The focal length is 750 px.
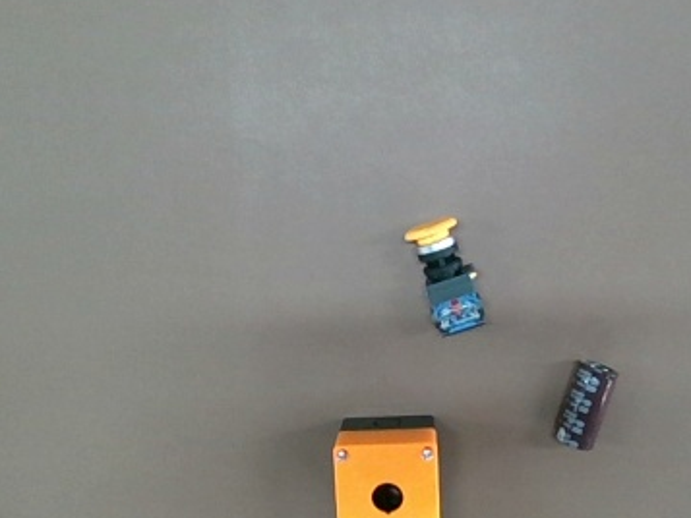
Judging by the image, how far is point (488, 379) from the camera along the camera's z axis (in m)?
0.56

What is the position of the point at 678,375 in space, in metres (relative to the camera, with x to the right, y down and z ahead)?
(0.253, 0.089, 0.546)

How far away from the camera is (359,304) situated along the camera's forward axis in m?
0.56

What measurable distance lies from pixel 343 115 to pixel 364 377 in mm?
196

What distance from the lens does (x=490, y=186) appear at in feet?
1.78

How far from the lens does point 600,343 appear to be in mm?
549

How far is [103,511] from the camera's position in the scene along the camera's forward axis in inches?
23.63

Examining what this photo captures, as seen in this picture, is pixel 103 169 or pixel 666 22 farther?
pixel 103 169

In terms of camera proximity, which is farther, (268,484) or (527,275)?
(268,484)

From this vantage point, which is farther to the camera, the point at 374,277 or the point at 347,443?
the point at 374,277

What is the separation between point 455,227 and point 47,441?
0.36 m

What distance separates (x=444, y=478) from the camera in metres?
0.57

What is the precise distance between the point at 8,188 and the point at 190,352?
18.1 cm

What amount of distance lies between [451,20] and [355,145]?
0.368 feet

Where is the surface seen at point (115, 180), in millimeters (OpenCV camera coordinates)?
(-168, -57, 569)

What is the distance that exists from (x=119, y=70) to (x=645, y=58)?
378 mm

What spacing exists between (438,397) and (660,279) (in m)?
0.19

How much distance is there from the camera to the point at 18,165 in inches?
22.59

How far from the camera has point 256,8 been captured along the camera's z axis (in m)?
0.54

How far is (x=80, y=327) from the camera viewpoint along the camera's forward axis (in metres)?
0.58

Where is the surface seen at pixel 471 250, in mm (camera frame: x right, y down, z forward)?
(94, -6, 550)
